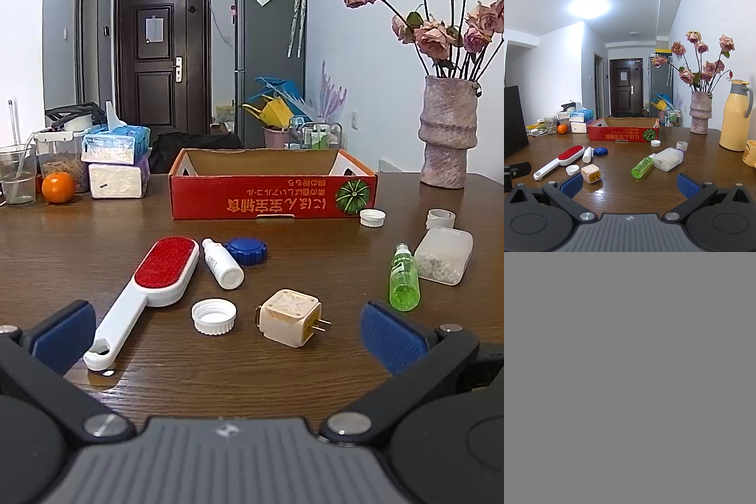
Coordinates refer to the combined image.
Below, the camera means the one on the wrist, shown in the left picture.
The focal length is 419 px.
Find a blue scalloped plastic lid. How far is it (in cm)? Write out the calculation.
Position in the image: (247, 251)
Edges: (229, 252), (267, 252)
Apparent size = 267 - 229 = 38 px
True size ~ 4.6 cm
Distance = focal length * true size / apparent size = 419 * 4.6 / 38 = 50.7 cm
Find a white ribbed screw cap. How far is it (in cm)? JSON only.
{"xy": [213, 316], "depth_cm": 37.5}
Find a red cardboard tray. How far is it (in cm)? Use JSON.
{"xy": [271, 195], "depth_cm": 64.3}
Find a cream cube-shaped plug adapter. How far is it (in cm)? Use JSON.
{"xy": [290, 316], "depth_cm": 34.4}
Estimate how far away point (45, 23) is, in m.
2.675
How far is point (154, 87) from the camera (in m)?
4.899
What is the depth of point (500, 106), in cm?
95.8
